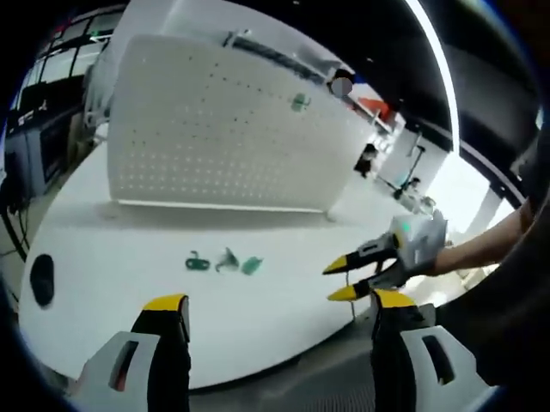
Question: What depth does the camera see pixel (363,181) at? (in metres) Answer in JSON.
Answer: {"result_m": 1.614}

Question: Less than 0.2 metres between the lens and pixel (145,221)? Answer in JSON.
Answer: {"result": false}

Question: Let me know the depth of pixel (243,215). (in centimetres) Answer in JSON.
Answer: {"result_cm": 48.0}

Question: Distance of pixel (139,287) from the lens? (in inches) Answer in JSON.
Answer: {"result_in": 8.3}

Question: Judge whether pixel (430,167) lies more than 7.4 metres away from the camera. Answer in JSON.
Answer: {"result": false}

